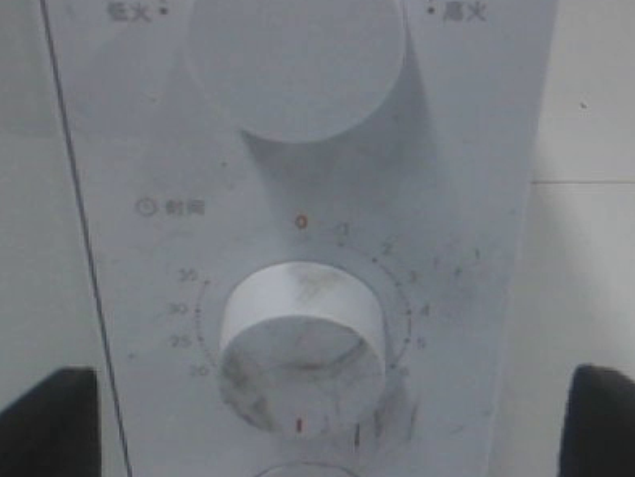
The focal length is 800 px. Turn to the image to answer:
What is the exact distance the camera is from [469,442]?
206mm

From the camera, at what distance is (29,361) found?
0.644 ft

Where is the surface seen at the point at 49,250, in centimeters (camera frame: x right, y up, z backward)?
(-5.9, -0.3, -17.8)

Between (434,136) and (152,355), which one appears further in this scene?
(152,355)

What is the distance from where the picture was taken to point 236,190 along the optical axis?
0.167 metres

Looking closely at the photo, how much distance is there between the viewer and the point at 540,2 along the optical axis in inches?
5.66

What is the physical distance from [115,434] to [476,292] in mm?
99

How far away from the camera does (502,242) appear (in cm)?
17.2

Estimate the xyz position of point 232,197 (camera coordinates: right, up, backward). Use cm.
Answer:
(-1.8, 0.9, -16.8)

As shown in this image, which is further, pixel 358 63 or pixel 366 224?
pixel 366 224

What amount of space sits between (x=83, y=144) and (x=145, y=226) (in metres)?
0.022

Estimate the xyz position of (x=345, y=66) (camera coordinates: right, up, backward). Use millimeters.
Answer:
(5, 29, -134)

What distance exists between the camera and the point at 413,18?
0.478 feet

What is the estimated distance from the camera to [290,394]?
175mm

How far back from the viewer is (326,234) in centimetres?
17.2

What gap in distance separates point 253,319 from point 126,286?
34 mm

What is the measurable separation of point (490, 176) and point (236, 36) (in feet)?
0.202

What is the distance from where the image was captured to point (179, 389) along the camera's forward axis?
0.198m

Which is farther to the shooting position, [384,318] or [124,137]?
[384,318]

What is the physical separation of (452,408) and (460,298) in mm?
34

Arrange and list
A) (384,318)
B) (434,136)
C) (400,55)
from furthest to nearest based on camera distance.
(384,318) > (434,136) > (400,55)

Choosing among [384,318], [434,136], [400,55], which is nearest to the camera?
[400,55]

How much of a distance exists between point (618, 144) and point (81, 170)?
0.404 m
